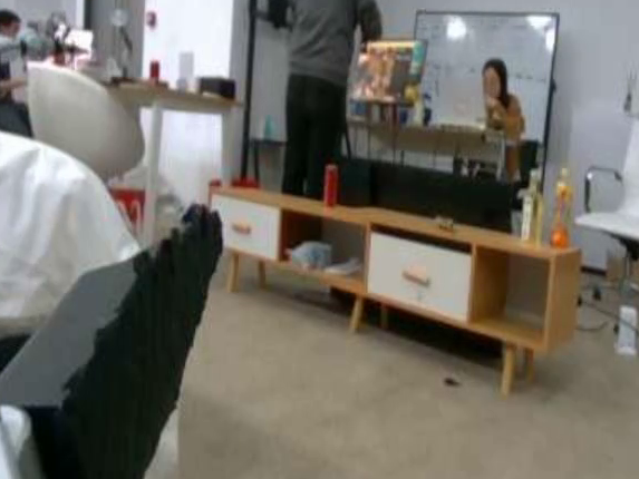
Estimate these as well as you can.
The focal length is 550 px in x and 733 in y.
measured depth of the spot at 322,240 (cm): 243
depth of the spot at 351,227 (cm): 232
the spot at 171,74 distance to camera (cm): 475
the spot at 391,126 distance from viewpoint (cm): 349
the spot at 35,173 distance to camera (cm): 85
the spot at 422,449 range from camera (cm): 138
